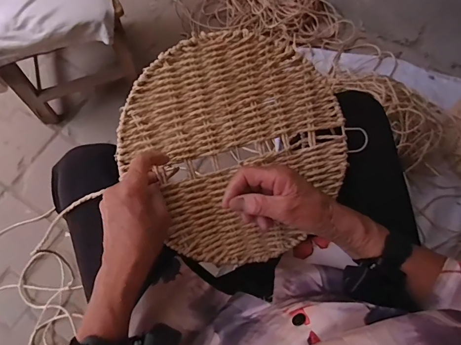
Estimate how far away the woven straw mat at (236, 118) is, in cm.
44.0
